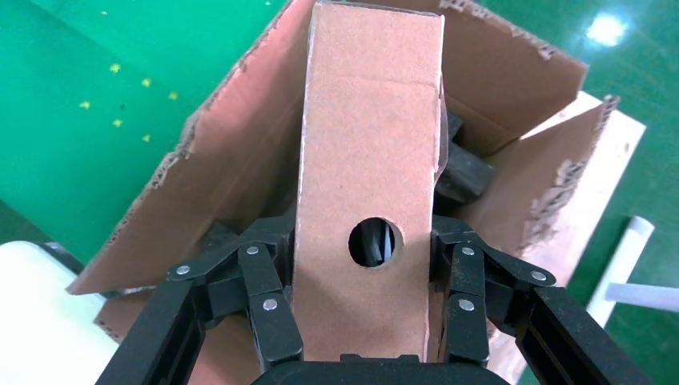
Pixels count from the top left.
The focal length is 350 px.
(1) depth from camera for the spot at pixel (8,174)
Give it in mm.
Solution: 514
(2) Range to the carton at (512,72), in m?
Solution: 0.379
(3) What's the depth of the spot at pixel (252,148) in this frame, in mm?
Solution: 435
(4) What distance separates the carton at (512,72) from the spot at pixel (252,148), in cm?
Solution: 31.2
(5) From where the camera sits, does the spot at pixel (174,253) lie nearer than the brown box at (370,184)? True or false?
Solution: false
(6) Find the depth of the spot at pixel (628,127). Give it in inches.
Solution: 48.9
